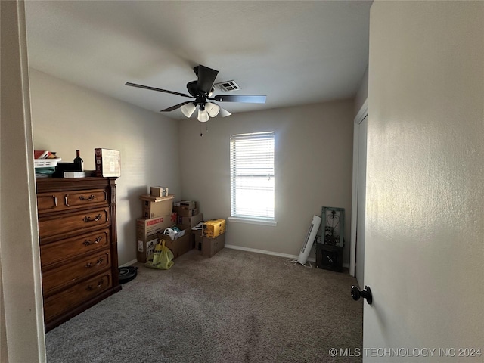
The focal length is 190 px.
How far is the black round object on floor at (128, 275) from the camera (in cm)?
259.4
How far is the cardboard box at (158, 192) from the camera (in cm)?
313.3
